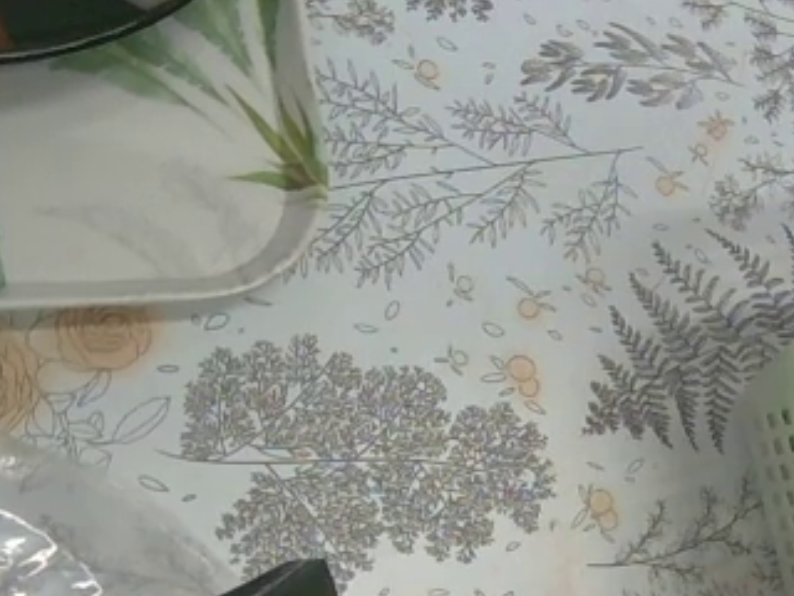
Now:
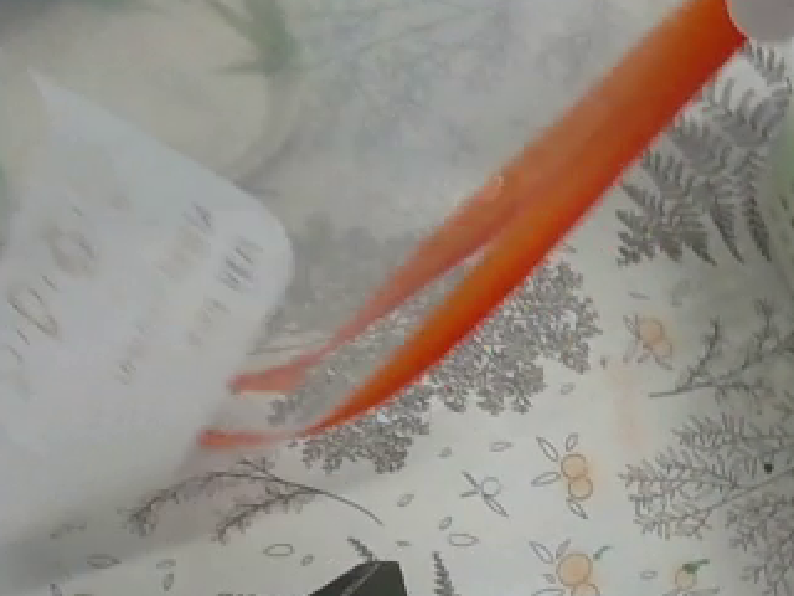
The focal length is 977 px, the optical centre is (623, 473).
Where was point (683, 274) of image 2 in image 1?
[640, 452]
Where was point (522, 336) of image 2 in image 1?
[479, 488]
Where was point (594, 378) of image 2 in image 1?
[539, 540]
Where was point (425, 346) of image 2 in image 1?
moved
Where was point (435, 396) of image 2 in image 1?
[385, 534]
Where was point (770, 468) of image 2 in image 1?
out of view
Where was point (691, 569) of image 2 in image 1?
out of view
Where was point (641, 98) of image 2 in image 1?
moved
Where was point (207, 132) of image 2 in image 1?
[214, 235]
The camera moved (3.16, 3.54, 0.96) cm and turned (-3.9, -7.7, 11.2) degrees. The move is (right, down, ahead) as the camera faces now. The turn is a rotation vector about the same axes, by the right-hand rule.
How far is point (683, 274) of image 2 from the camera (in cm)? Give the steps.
Match in image 1: (640, 452)
Lens distortion: small
With the camera's turn undone = (640, 452) rotated by (3.9, 7.7, -11.2) degrees = (761, 369)
Shift in y = 369 - 274 = 95 px
Pixels from centre = 369 - 473 = -104 px
Depth = (focal length * move down - pixels from centre * move ahead) / shift = (977 * 3.54 - (-104) * 0.96) / 95 = (3458.58 - (-99.84)) / 95 = 3558.42 / 95 = 37.5 cm
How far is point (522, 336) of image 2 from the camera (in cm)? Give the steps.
Match in image 1: (479, 488)
Lens distortion: small
With the camera's turn undone = (479, 488) rotated by (3.9, 7.7, -11.2) degrees = (610, 437)
Shift in y = 437 - 336 = 101 px
Pixels from centre = 437 - 473 = -36 px
Depth = (focal length * move down - pixels from centre * move ahead) / shift = (977 * 3.54 - (-36) * 0.96) / 101 = (3458.58 - (-34.56)) / 101 = 3493.14 / 101 = 34.6 cm
